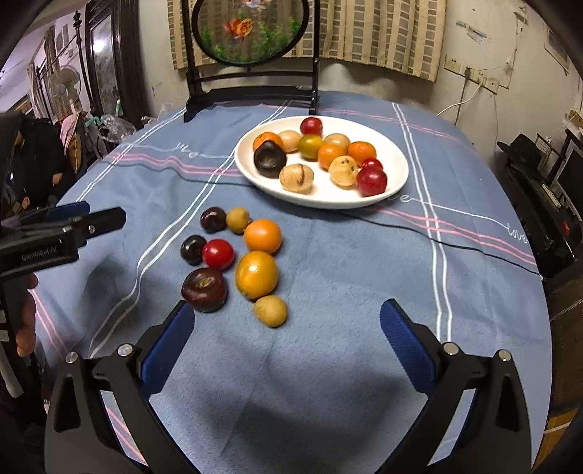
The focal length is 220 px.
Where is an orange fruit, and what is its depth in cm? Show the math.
Position in the image: (262, 234)
Opposite edges: (244, 232), (281, 238)
Size in the image = √((281 − 244)² + (238 − 232)²) = 37 px
Real size ≈ 3.7 cm
Depth = focal length × real size / size in the image = 220 × 3.7 / 37 = 22.0 cm
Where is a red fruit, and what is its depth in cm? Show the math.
Position in the image: (217, 252)
Opposite edges: (206, 243), (229, 265)
Size in the image = √((229 − 206)² + (265 − 243)²) = 32 px
Real size ≈ 3.1 cm
Depth = focal length × real size / size in the image = 220 × 3.1 / 32 = 21.3 cm
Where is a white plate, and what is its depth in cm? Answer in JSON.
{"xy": [395, 163], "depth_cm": 29.6}
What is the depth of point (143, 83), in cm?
108.4
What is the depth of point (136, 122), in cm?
112.1
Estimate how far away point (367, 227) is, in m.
0.244
